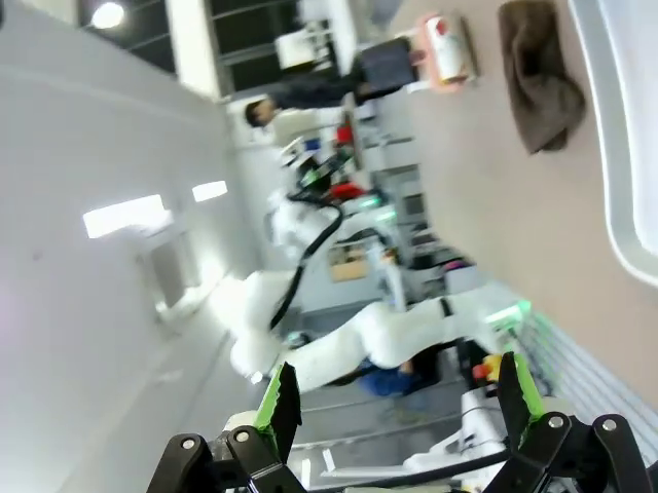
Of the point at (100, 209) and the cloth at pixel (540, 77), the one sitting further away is the point at (100, 209).
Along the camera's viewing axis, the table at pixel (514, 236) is 517 mm out.
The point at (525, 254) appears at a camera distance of 492 mm.
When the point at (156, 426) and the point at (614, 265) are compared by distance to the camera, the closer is the point at (614, 265).
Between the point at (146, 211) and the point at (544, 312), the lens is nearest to the point at (544, 312).
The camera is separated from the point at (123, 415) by 1885 mm.
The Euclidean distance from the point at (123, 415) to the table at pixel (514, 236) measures 2236 mm.
